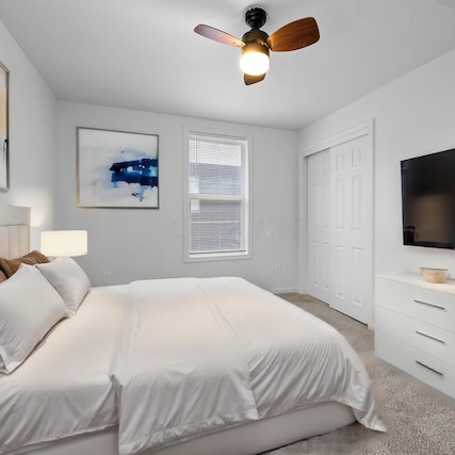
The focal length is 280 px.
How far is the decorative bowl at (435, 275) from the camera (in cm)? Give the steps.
Edge pixels: (421, 274), (447, 276)
Physical span: about 20.2 cm
Apparent span = sqrt((447 - 421)^2 + (276 - 274)^2) = 26 px
Distance = focal length * physical span / apparent span = 280 * 20.2 / 26 = 217.5 cm
